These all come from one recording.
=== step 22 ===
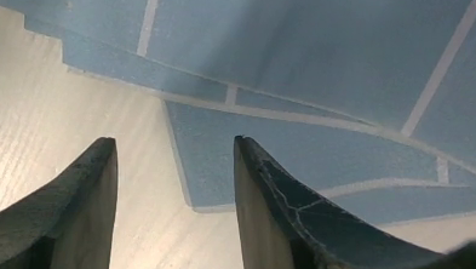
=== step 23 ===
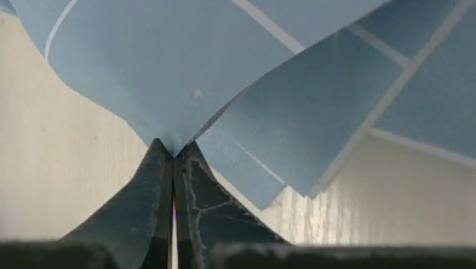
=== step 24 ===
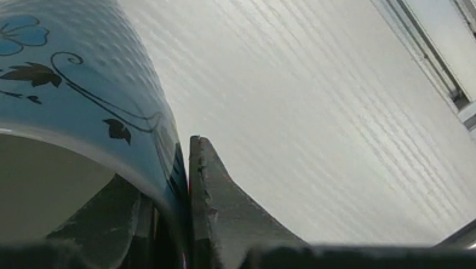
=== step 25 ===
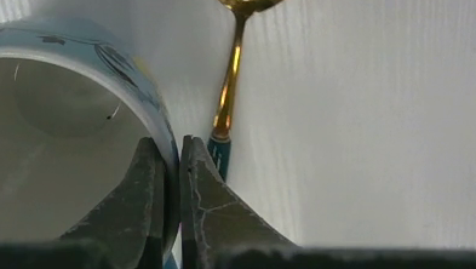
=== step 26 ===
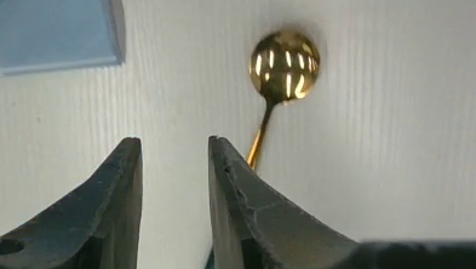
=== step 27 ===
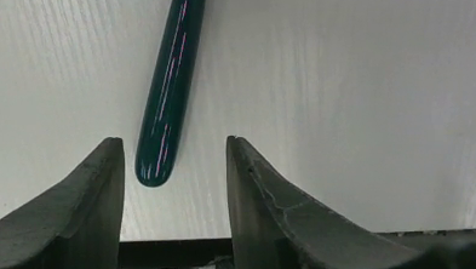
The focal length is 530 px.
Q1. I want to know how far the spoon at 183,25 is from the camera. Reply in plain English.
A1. Seen from the camera, the spoon at 183,25 lies at a depth of 17.3 cm.

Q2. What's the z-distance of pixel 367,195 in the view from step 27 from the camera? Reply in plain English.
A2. From where the picture was taken, pixel 367,195 in the view from step 27 is about 22.6 cm away.

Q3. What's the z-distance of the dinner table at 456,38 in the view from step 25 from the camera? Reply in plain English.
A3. From where the picture was taken, the dinner table at 456,38 in the view from step 25 is about 23.1 cm away.

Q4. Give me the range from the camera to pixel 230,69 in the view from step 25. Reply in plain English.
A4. Pixel 230,69 in the view from step 25 sits 22.4 cm from the camera.

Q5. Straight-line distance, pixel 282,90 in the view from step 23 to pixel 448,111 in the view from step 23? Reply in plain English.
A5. Between pixel 282,90 in the view from step 23 and pixel 448,111 in the view from step 23, the distance is 5.3 cm.

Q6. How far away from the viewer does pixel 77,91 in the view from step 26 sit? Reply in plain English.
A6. Pixel 77,91 in the view from step 26 appears at a camera distance of 33.1 cm.

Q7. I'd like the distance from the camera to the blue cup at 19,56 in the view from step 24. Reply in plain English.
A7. Seen from the camera, the blue cup at 19,56 in the view from step 24 lies at a depth of 10.8 cm.

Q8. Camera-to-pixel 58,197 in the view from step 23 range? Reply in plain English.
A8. Pixel 58,197 in the view from step 23 is at a depth of 25.1 cm.

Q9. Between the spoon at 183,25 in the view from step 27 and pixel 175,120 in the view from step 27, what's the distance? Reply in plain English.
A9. The spoon at 183,25 in the view from step 27 and pixel 175,120 in the view from step 27 sit about 3.7 cm from each other.

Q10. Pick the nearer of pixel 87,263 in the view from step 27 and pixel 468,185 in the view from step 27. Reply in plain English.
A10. Pixel 87,263 in the view from step 27 and pixel 468,185 in the view from step 27 differ in depth, and the closer of them is pixel 87,263 in the view from step 27.

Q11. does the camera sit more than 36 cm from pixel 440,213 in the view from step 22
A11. Nope.

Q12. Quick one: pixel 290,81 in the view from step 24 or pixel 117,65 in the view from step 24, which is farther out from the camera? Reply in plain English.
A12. Of the two, pixel 117,65 in the view from step 24 and pixel 290,81 in the view from step 24, the farther is pixel 290,81 in the view from step 24.

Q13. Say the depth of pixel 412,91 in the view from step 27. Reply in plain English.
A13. Pixel 412,91 in the view from step 27 appears at a camera distance of 19.7 cm.

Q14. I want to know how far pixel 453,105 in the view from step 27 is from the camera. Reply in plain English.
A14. Pixel 453,105 in the view from step 27 appears at a camera distance of 20.1 cm.

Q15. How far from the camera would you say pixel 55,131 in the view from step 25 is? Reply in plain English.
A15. As far as I can tell, pixel 55,131 in the view from step 25 is 20.5 cm from the camera.

